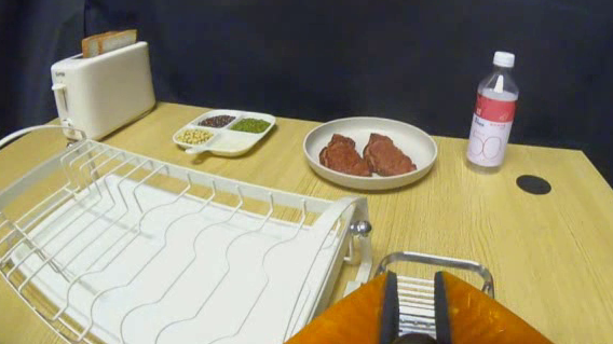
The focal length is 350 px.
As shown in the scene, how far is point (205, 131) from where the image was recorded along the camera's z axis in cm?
55.6

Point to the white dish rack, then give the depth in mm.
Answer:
[165, 247], 314 mm

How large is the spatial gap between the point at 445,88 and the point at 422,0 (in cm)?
18.3

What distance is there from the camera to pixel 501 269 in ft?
0.937

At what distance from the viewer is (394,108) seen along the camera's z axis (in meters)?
0.617

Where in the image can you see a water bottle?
(492, 113)

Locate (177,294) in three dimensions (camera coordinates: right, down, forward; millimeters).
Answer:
(-113, 115, 262)

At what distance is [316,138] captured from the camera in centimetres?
52.3

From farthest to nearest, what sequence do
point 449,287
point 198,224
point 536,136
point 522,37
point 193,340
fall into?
point 536,136 → point 522,37 → point 198,224 → point 193,340 → point 449,287

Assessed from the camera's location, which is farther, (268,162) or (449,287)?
(268,162)

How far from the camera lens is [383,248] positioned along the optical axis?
337 mm

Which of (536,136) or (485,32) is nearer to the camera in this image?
(485,32)

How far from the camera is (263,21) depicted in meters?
0.628

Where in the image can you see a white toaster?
(101, 87)

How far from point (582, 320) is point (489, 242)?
0.455 feet

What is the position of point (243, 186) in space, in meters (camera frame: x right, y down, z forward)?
(-0.059, 0.016, 0.326)

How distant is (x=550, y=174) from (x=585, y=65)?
0.846 feet

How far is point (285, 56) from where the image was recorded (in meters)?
0.649

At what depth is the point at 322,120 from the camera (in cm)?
68.8

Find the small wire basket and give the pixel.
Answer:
[433,264]

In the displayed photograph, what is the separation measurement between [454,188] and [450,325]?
0.351 meters

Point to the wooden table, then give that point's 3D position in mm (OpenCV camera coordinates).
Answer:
(575, 279), at (238, 129, 247)
